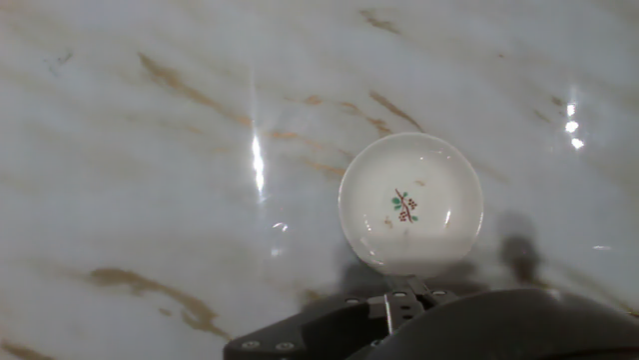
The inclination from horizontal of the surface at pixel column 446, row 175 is 23 degrees.
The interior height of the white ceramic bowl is 1.1 cm.
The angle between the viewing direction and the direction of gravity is 5 degrees.
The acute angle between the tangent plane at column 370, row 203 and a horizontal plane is 10 degrees.
